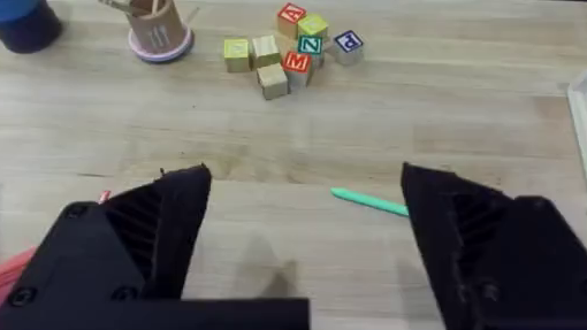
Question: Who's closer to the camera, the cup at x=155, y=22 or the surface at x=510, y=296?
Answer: the surface at x=510, y=296

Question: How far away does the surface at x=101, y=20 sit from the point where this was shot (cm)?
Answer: 58.0 centimeters

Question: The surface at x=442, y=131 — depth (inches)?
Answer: 19.9 inches

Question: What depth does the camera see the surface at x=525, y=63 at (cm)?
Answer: 55.5 centimeters

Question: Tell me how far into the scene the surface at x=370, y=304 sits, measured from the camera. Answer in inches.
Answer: 16.5 inches

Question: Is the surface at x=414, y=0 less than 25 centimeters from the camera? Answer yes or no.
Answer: no

